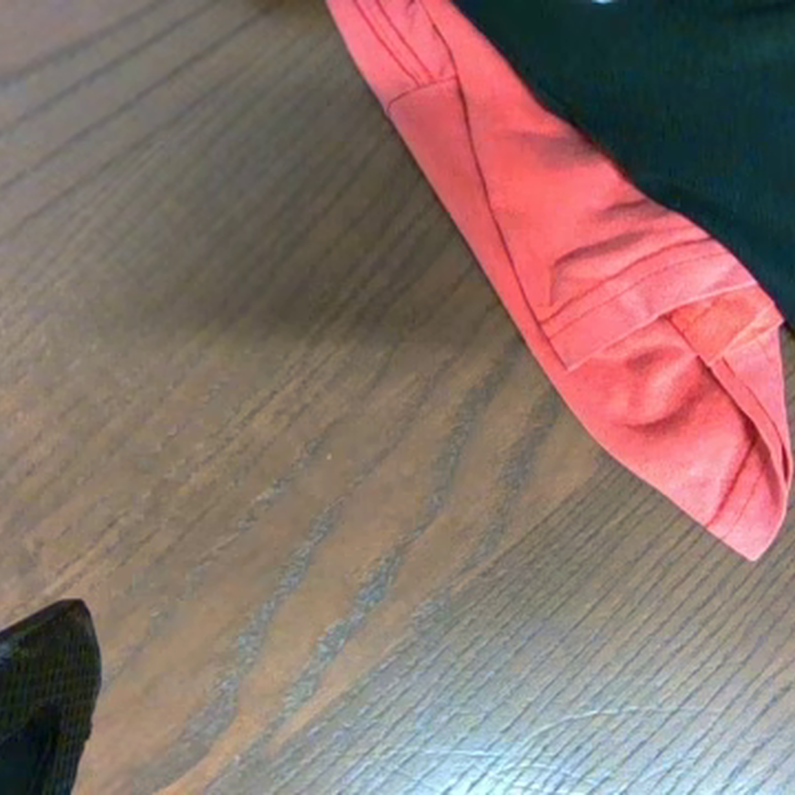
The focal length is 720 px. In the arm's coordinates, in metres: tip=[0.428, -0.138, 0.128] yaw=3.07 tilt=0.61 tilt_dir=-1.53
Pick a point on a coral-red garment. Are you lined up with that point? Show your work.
Coral-red garment: at (643, 316)
Going straight down, the gripper lands at: (476, 578)
Error right in the image ≈ 0.051 m
Error up in the image ≈ 0.078 m
Image right, in the arm's axes = (cos(yaw), sin(yaw)) = (cos(3.07), sin(3.07)) = (-0.997, 0.072)
Image up, in the arm's axes = (-sin(yaw), cos(yaw)) = (-0.072, -0.997)
Move = error right × image right + error up × image up = 0.051 × (-0.997, 0.072) + 0.078 × (-0.072, -0.997) = (-0.056, -0.074) m
Target = tip + move = (0.428, -0.138) + (-0.056, -0.074) = (0.372, -0.212) m
Length of the move = √((-0.056)² + (-0.074)²) = 0.093 m
Lined up (within 0.02 m)? 0.093 ≥ 0.02, so no
